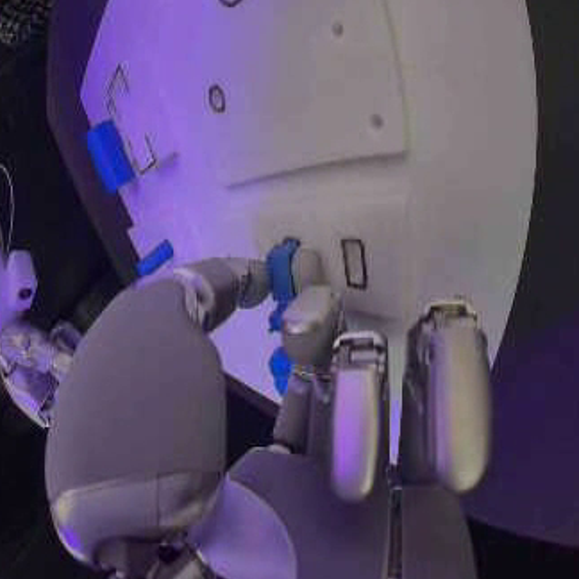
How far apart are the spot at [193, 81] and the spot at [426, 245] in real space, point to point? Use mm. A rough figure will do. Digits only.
141
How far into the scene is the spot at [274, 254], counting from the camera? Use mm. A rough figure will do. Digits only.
128
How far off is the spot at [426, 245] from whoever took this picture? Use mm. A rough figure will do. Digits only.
100
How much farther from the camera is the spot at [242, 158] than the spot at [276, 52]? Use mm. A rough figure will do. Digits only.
38
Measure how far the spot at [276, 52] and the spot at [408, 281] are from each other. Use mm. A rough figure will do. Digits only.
103
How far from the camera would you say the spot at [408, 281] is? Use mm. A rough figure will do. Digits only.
112
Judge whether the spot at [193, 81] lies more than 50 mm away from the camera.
Yes
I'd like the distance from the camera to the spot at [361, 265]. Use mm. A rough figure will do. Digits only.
120
